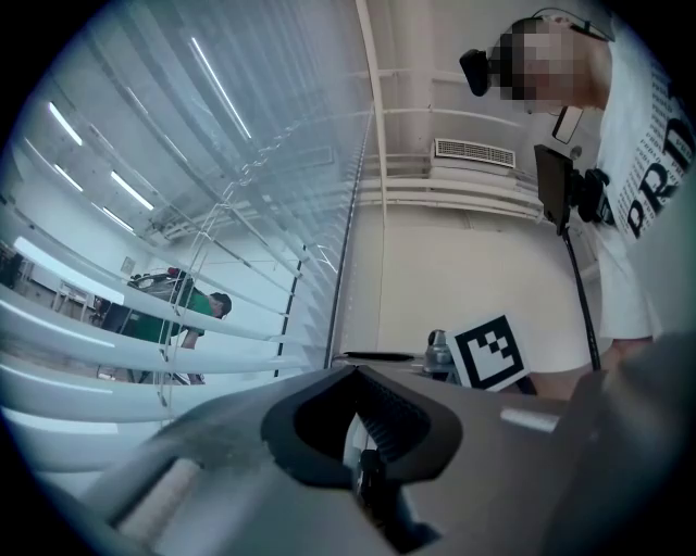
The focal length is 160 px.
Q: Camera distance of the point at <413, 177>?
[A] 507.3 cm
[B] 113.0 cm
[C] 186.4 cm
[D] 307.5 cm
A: [C] 186.4 cm
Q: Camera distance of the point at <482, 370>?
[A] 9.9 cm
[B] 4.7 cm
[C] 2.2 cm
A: [A] 9.9 cm
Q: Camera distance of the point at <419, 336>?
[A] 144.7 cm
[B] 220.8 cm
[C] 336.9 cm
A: [A] 144.7 cm
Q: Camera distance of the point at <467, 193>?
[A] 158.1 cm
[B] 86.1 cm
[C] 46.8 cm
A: [A] 158.1 cm
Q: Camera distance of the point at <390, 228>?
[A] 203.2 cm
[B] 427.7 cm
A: [A] 203.2 cm
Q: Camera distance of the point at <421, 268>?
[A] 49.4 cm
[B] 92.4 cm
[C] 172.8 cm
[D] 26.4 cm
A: [C] 172.8 cm
